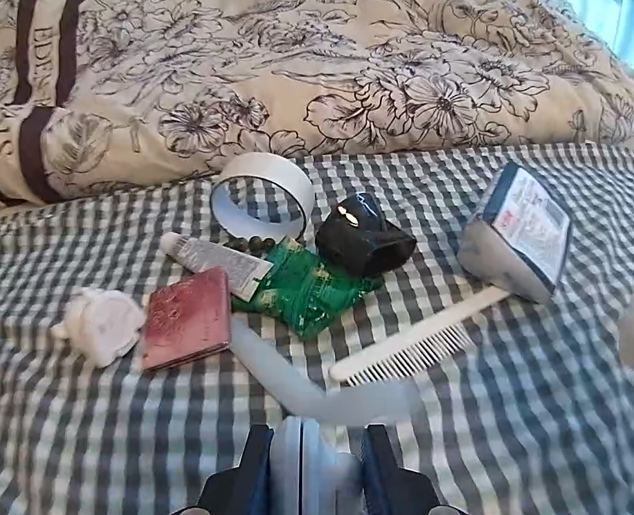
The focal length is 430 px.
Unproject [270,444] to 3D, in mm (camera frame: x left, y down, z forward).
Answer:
(12, 48, 102)

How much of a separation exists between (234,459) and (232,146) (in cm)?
31.6

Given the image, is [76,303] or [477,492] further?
[76,303]

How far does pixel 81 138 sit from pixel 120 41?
0.913 feet

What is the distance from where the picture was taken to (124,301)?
0.876ft

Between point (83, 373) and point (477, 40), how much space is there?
2.074 feet

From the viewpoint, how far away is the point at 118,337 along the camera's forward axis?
0.261 metres

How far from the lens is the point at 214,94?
43.9cm

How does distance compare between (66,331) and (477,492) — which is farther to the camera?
(66,331)

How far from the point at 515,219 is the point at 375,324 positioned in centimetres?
13.4

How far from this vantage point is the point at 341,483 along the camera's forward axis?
3.87 inches

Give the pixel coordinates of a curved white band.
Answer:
[286,384]

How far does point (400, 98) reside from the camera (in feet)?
1.447

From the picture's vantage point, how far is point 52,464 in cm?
19.9

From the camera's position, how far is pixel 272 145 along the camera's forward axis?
43.6 cm

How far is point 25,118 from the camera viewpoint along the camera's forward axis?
0.411 meters

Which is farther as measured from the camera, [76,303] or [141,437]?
[76,303]

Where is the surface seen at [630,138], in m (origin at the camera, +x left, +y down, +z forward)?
(-0.490, -0.212, 0.525)
